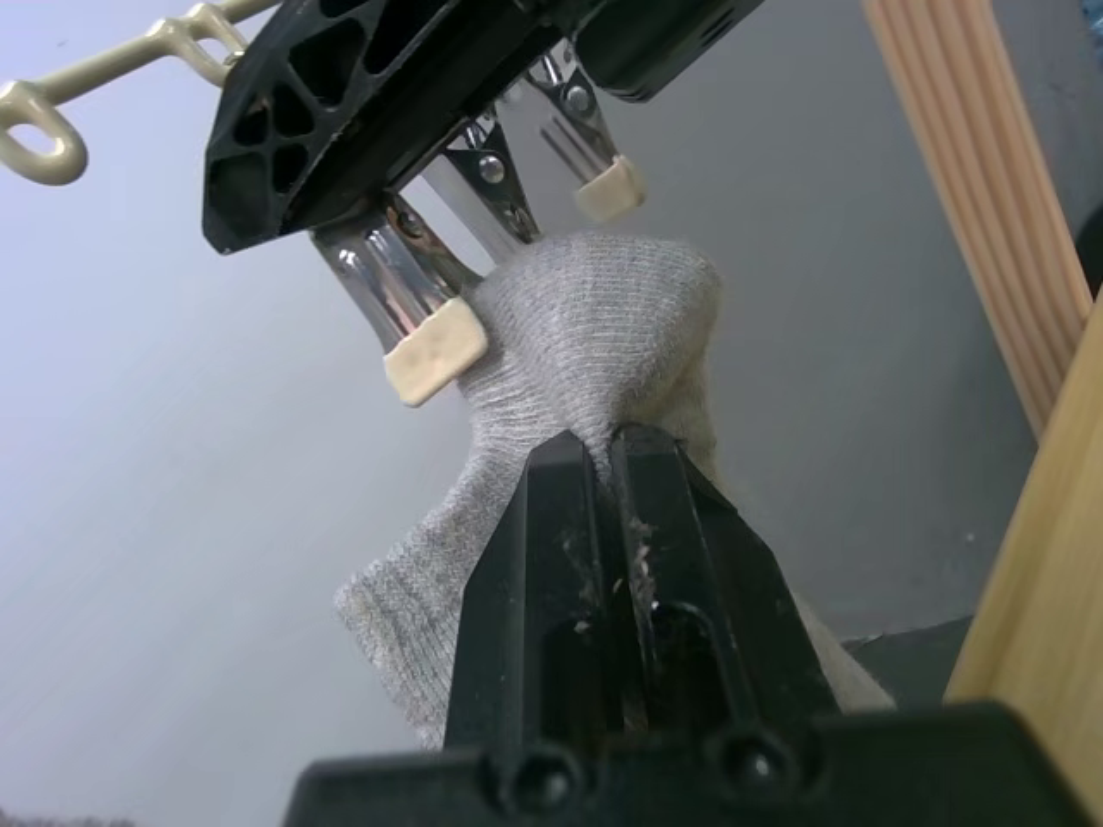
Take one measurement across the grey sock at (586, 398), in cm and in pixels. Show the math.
Physical span ≈ 8.2 cm
Edge pixels: (344, 619), (718, 279)
Span in the image = √((718 - 344)² + (619 - 279)²) = 505 px
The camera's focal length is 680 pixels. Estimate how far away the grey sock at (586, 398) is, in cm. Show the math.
Depth = focal length × physical span / span in the image = 680 × 8.2 / 505 = 11.0 cm
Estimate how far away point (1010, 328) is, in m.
0.40
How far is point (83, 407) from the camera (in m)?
0.57
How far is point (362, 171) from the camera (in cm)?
11.1
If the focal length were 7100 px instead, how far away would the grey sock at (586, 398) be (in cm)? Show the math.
Depth = focal length × physical span / span in the image = 7100 × 8.2 / 505 = 115.3 cm
